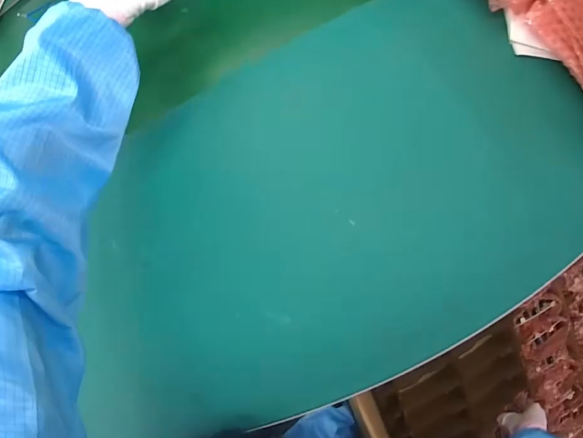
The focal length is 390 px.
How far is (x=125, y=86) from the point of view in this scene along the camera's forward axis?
0.301 m

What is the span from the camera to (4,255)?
194mm

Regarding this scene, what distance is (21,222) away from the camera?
0.227 metres

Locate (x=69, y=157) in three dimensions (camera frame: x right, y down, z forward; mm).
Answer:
(-179, -48, 278)

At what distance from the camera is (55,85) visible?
24.9cm

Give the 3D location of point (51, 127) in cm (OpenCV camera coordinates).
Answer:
(-18.1, -6.7, 25.0)

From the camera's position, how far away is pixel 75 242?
0.272 metres

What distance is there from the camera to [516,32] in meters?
0.347

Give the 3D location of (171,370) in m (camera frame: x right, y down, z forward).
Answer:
(-0.114, 0.157, 0.363)

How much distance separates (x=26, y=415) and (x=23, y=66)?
0.255 meters

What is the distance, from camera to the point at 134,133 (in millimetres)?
418

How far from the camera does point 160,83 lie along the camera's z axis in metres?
0.423

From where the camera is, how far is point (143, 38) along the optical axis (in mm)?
464
